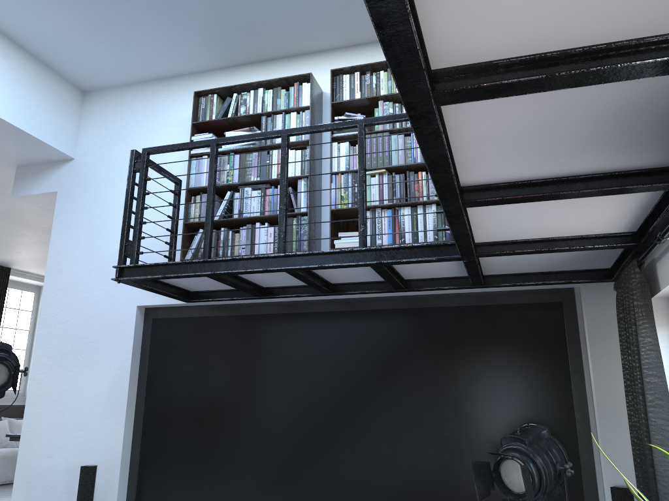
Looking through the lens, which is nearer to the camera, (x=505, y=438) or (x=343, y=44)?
(x=505, y=438)

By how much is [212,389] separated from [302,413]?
30.0 inches

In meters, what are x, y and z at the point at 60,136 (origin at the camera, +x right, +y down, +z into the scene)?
(-2.47, -0.82, 5.22)

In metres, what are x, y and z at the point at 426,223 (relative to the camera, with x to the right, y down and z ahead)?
(0.63, -0.03, 3.97)

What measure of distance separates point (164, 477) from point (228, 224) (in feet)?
6.48

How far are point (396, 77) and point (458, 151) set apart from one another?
2.17ft

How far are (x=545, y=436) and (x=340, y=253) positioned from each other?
1454mm

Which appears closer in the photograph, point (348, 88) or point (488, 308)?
point (488, 308)

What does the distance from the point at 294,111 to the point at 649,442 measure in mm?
3180

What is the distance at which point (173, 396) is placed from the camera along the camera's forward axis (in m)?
4.55

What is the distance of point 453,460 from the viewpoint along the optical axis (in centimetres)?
384

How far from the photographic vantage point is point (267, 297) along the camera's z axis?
172 inches

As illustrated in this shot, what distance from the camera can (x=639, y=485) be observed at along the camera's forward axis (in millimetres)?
3141

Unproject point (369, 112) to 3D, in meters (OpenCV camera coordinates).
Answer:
(0.27, -0.90, 4.54)

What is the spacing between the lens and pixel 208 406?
444 centimetres

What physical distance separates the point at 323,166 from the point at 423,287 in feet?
4.20

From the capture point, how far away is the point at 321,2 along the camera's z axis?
431 cm

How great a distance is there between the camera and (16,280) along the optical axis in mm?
10267

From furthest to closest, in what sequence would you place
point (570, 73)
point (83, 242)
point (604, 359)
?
point (83, 242), point (604, 359), point (570, 73)

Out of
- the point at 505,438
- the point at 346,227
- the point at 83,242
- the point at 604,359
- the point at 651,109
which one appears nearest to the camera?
the point at 651,109

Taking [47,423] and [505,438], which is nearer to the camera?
[505,438]

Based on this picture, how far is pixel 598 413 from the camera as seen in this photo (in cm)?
357

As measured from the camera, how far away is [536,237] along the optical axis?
3023mm
